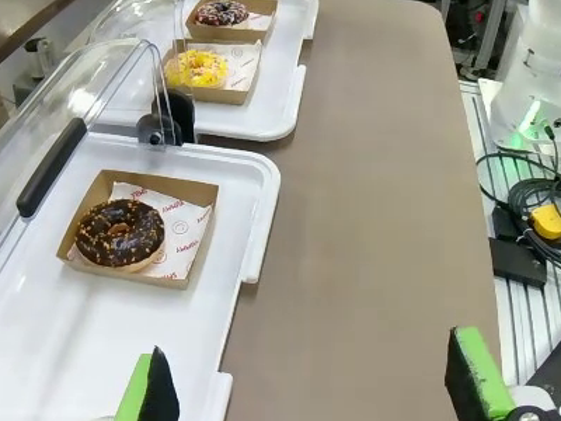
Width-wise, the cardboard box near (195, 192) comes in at 15 centimetres.
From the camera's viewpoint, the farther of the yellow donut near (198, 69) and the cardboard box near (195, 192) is the yellow donut.
